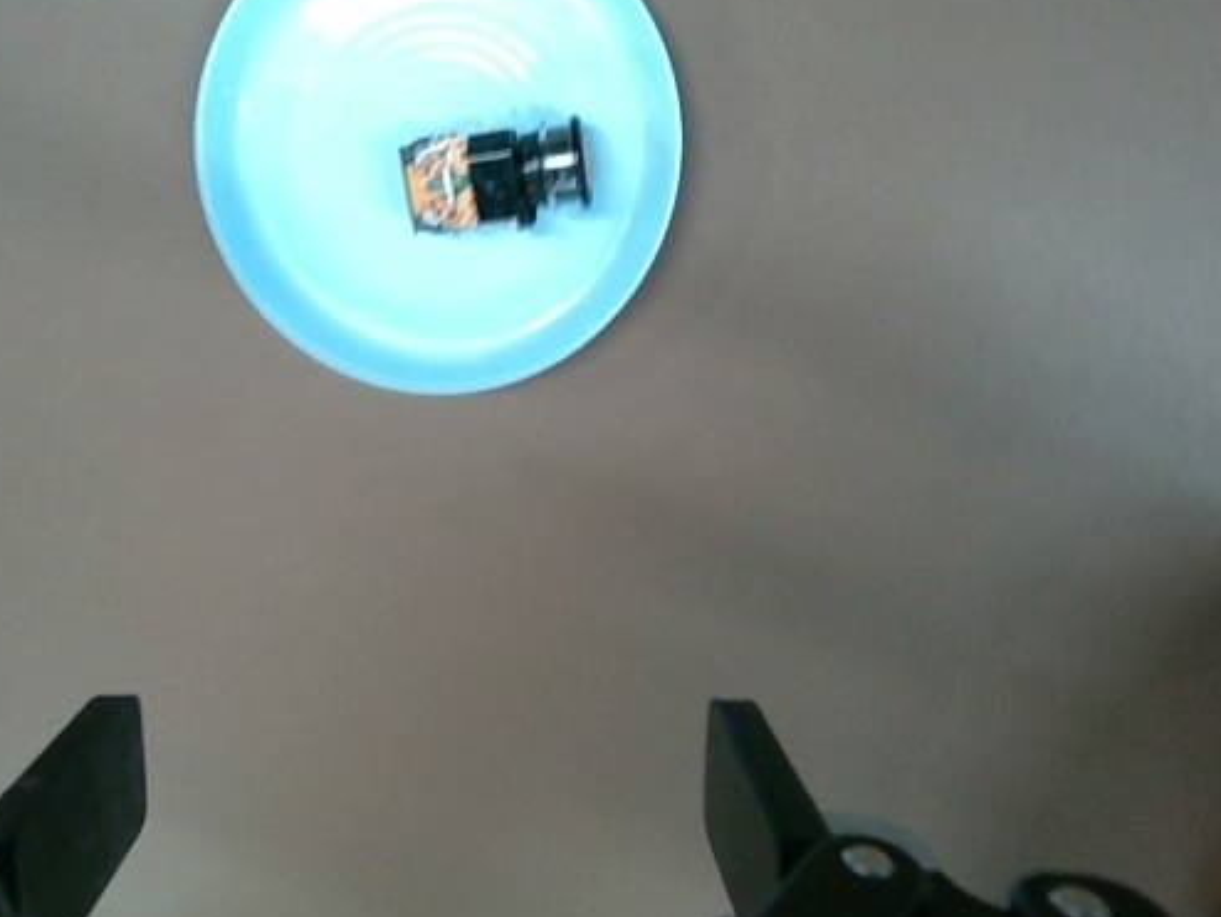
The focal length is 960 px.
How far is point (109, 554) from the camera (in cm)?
44.0
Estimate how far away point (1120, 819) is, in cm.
40.4
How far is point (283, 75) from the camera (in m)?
0.369
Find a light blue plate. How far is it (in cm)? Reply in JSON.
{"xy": [431, 8], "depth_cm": 35.8}
